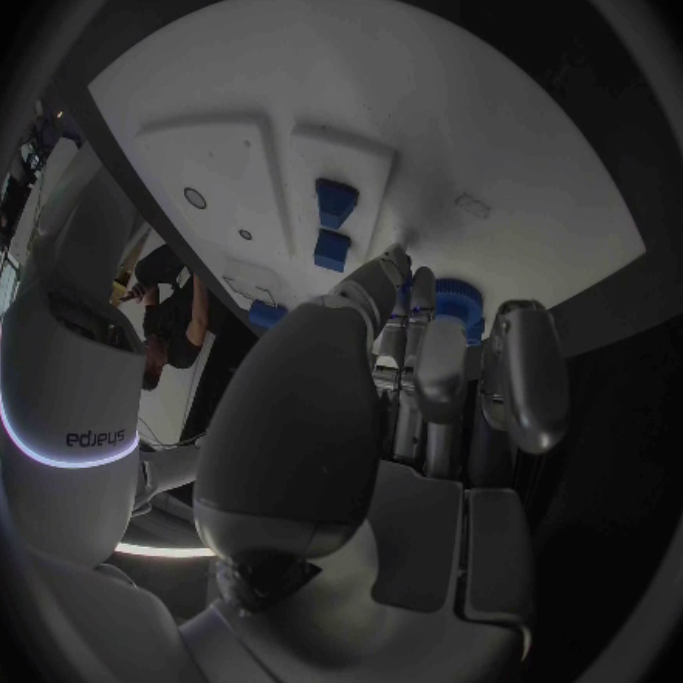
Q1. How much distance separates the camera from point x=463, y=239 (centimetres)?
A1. 10.7 centimeters.

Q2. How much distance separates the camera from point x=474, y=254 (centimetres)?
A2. 11.2 centimeters.

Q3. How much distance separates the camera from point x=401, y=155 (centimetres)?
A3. 8.0 centimeters.

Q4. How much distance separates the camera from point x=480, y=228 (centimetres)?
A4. 9.5 centimeters.

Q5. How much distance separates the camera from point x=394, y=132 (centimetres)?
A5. 7.1 centimeters.

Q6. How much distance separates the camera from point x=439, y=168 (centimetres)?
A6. 7.8 centimeters.

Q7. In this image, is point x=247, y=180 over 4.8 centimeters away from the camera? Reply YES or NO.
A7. YES.

